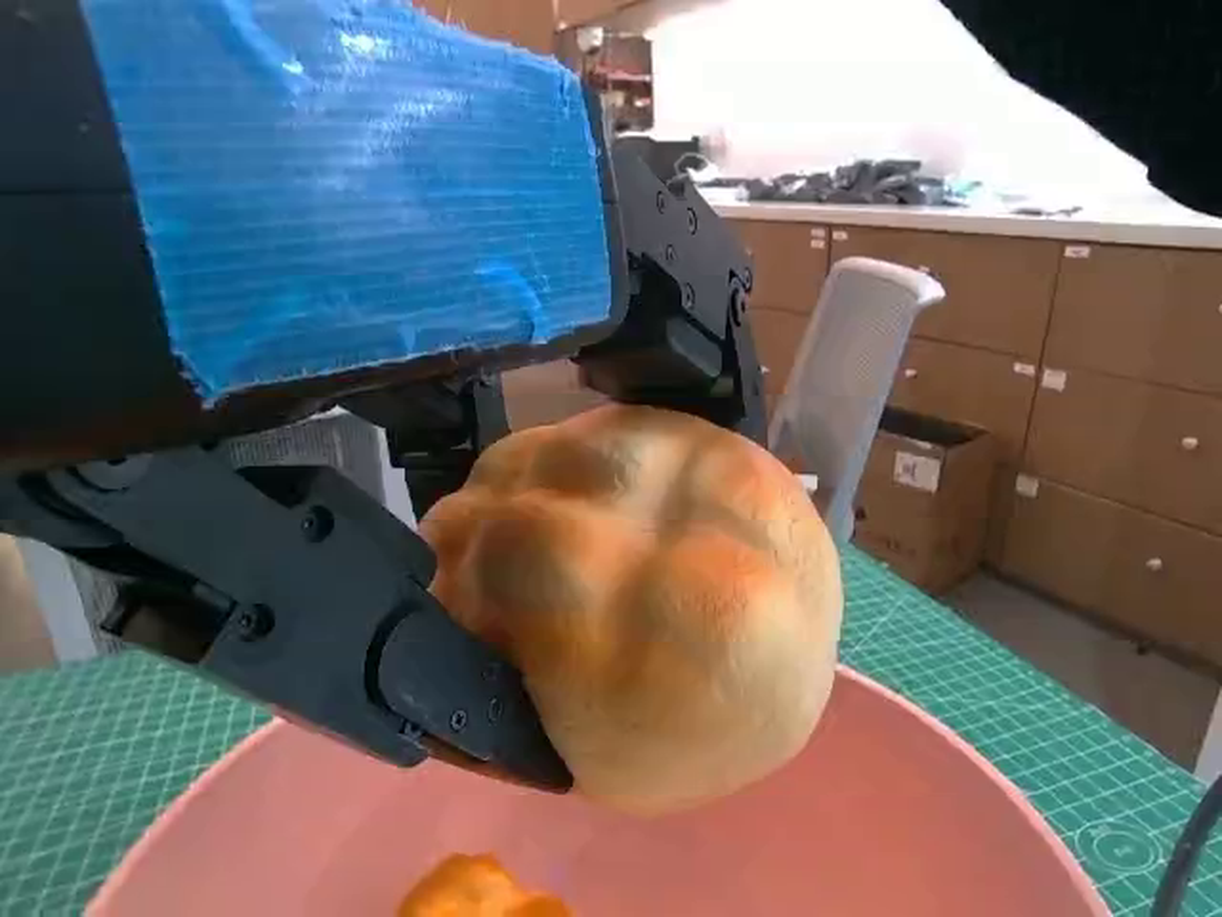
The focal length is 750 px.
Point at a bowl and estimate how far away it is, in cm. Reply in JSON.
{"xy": [888, 820], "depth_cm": 20.4}
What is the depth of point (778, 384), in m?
2.395
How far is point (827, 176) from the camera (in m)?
2.475
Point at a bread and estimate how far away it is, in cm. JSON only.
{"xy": [638, 554], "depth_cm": 11.9}
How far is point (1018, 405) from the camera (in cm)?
172.7
